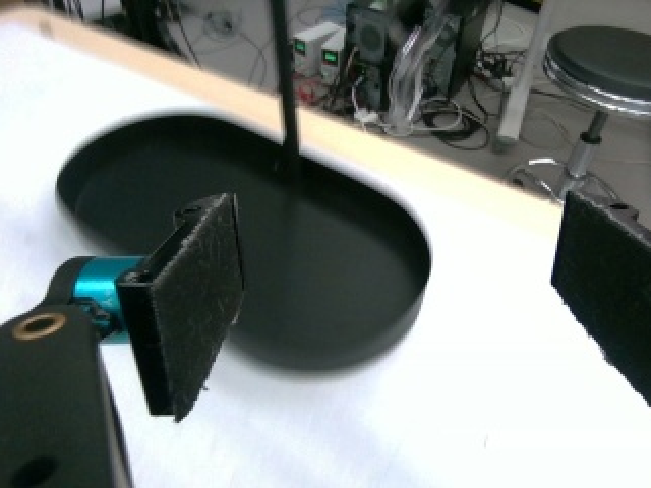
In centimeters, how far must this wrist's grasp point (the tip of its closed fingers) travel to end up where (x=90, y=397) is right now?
7.4

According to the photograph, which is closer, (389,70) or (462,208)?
(462,208)

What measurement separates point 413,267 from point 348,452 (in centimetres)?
13.3

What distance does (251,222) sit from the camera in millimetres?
352

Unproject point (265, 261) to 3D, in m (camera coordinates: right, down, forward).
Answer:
(-0.042, 0.013, 0.326)

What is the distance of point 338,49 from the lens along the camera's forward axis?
68.53 inches

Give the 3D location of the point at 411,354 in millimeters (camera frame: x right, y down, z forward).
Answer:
(54, 69, 273)

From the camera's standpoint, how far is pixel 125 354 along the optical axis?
0.910 ft

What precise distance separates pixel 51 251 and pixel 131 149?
116 mm

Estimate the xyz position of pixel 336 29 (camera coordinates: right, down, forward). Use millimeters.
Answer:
(51, -914, 1879)

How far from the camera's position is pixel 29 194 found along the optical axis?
37.9 centimetres

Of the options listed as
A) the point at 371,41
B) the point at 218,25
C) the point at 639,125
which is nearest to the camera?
the point at 371,41

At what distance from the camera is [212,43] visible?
2.170m

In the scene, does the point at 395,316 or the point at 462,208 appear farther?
the point at 462,208

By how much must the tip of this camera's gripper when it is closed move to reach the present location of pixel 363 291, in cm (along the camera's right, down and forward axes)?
(0.8, 2.7, 19.4)

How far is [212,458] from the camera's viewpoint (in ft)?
0.774

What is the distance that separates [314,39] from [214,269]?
6.287 feet

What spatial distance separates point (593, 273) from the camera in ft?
0.305

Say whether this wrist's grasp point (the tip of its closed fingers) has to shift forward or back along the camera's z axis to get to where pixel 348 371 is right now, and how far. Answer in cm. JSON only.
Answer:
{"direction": "forward", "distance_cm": 15.2}

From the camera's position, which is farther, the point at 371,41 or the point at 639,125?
the point at 639,125

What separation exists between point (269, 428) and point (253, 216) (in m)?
0.168

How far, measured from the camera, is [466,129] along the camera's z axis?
1604 millimetres

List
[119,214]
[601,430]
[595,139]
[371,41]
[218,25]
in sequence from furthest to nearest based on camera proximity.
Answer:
[218,25] → [371,41] → [595,139] → [119,214] → [601,430]

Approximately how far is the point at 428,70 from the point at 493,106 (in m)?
0.313

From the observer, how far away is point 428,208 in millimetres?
365

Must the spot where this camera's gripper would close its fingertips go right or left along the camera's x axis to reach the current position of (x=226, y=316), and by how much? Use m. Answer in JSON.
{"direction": "left", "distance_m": 0.041}

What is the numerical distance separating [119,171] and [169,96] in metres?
0.130
